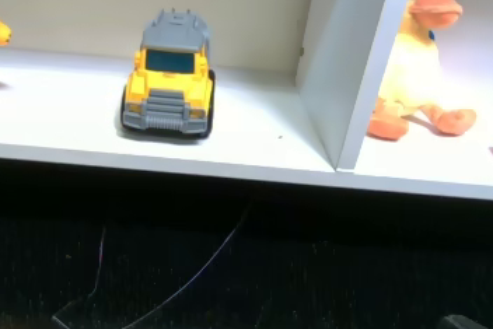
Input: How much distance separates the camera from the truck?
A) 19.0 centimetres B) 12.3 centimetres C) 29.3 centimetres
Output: C
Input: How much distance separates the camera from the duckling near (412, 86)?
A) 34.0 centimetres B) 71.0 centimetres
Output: A
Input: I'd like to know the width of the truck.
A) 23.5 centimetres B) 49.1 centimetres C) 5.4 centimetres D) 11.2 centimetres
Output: C
